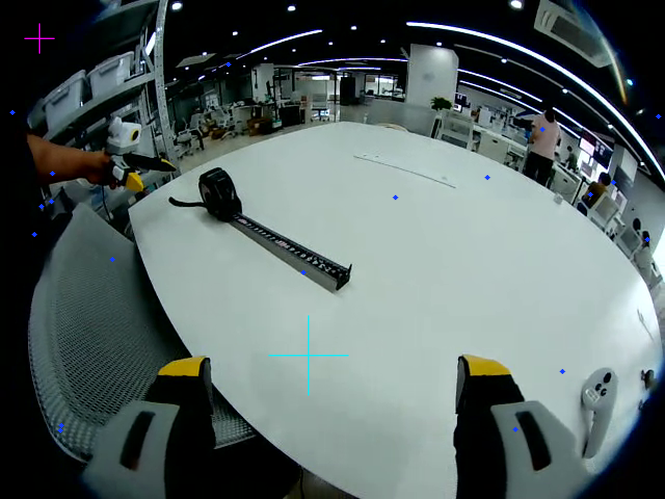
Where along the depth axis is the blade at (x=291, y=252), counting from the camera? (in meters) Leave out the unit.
0.275
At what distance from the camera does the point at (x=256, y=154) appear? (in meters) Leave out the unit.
0.628
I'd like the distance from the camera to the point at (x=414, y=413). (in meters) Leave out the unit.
0.146
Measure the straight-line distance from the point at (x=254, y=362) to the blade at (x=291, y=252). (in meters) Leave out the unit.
0.143
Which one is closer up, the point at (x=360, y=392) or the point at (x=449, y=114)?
point at (x=360, y=392)
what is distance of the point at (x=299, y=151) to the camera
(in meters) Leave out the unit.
0.629
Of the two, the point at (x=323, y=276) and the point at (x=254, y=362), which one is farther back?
point at (x=323, y=276)
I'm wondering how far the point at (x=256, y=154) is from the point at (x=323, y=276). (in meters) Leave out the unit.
0.575
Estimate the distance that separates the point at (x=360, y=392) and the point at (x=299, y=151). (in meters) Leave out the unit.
0.661
